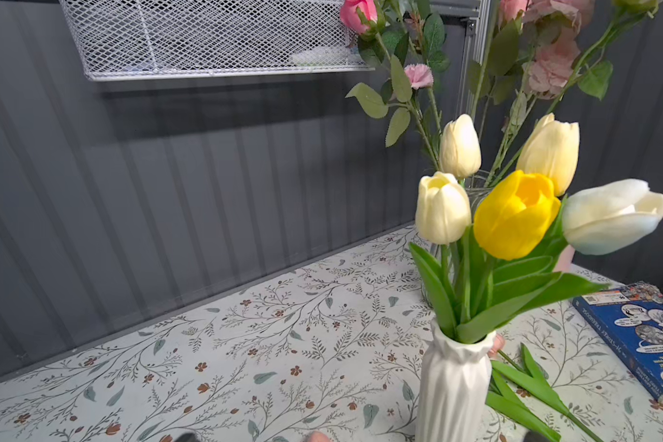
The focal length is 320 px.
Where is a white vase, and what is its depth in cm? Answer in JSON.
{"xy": [455, 364], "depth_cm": 26.6}
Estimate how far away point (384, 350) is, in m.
0.497
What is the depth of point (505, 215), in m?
0.153
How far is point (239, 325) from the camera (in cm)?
54.9
